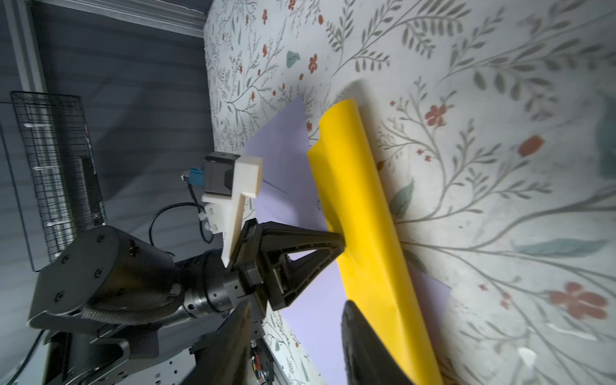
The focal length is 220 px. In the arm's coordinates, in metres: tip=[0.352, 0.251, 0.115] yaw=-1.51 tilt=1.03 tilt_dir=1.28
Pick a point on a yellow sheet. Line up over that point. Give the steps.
Yellow sheet: pixel (373, 265)
Where the gripper would land: (428, 253)
Error right in the image ≈ -0.028 m
Error up in the image ≈ -0.015 m
Image right, in the arm's axes = (cos(yaw), sin(yaw)) = (cos(-1.51), sin(-1.51)) = (0.061, -0.998)
Image up, in the arm's axes = (-sin(yaw), cos(yaw)) = (0.998, 0.061)
Move = error right × image right + error up × image up = -0.028 × (0.061, -0.998) + (-0.015) × (0.998, 0.061) = (-0.017, 0.027) m
Target = tip + move = (0.352, 0.251) + (-0.017, 0.027) = (0.335, 0.278) m
Length of the move = √((-0.017)² + 0.027²) = 0.032 m
Lined up before moving (within 0.02 m)? 0.032 ≥ 0.02, so no
